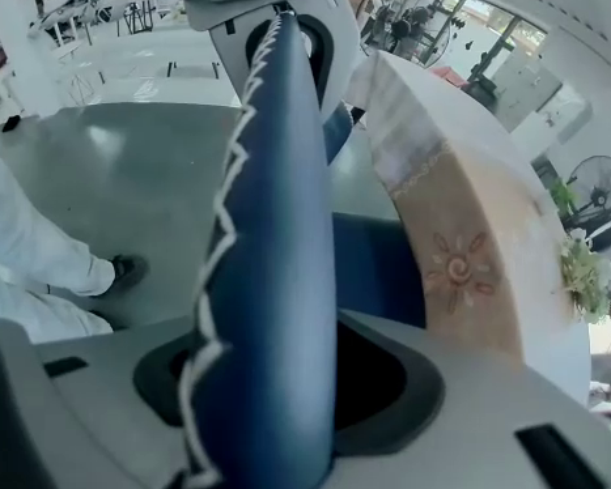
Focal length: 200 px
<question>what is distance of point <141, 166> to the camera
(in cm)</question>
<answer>approximately 83.6cm</answer>
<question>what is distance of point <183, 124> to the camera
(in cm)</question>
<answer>approximately 99.5cm</answer>
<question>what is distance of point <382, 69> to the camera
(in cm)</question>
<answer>approximately 36.3cm</answer>
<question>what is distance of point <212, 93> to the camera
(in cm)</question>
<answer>approximately 137.0cm</answer>
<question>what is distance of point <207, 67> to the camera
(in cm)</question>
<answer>approximately 148.1cm</answer>
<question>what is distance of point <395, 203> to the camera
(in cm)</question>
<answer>approximately 35.9cm</answer>
